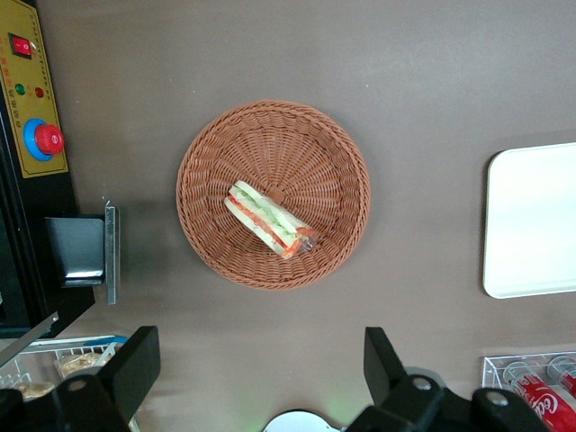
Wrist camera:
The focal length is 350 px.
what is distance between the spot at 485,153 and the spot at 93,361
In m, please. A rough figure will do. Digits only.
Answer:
0.78
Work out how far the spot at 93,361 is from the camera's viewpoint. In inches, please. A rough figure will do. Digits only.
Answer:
25
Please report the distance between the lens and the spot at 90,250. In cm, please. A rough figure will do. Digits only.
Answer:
53
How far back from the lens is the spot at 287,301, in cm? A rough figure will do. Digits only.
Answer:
63
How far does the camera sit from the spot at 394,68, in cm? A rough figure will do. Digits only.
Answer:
53
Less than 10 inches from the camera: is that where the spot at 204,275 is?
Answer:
No
